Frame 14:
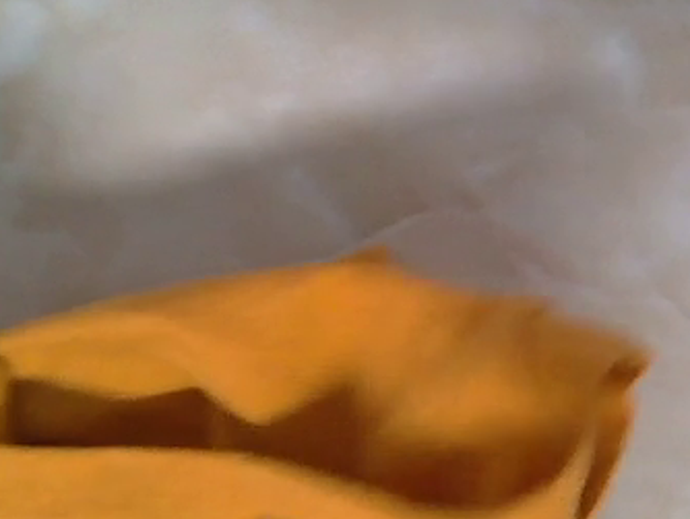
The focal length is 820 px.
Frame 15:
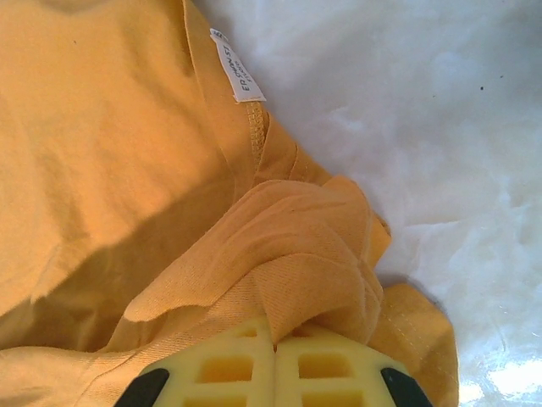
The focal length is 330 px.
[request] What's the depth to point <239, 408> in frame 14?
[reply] ~0.176 m
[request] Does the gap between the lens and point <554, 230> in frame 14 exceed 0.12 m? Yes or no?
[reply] Yes
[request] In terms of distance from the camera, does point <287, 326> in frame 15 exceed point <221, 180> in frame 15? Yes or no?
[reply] No
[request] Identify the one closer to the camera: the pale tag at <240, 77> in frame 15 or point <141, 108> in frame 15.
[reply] The pale tag at <240, 77> in frame 15
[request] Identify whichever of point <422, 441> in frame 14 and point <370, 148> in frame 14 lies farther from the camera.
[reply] Point <370, 148> in frame 14
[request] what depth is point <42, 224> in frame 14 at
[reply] ~0.227 m
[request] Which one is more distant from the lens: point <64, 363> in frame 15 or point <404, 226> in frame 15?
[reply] Point <64, 363> in frame 15
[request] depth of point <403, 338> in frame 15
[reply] ~0.146 m
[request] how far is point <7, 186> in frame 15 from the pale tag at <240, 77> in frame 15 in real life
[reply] ~0.187 m
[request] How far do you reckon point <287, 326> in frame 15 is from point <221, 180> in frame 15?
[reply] ~0.117 m
